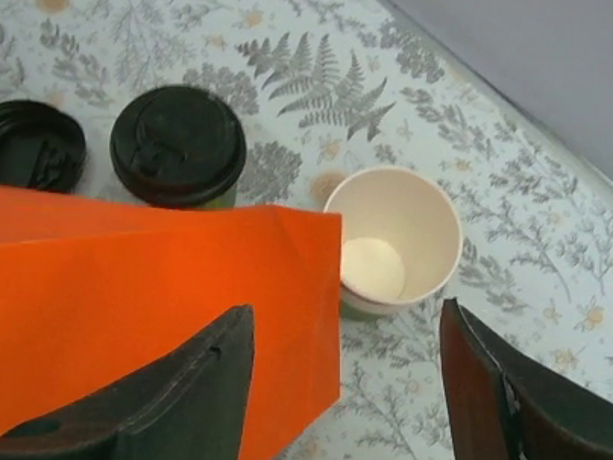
- Is point (116, 29) nearer than 100 cm to the camera or not?
- yes
- Depth of point (9, 46) from the viewer (centimetres)? Roughly is fine.
- roughly 56 cm
- Roughly how far is point (331, 78) from point (222, 154) in the actual scene (centimetres)? Roughly is fine.
- roughly 20 cm
- What's the depth to point (542, 140) (centimetres)? Roughly is fine.
- roughly 55 cm
- Say whether point (590, 128) sits closer to the lens than point (222, 154) does.
- no
- Can you estimate how far point (542, 140) is from point (116, 29) (centimetres)? Roughly is fine.
- roughly 41 cm
- Point (9, 46) from point (314, 123), distance (centimetres)? Roughly is fine.
- roughly 28 cm
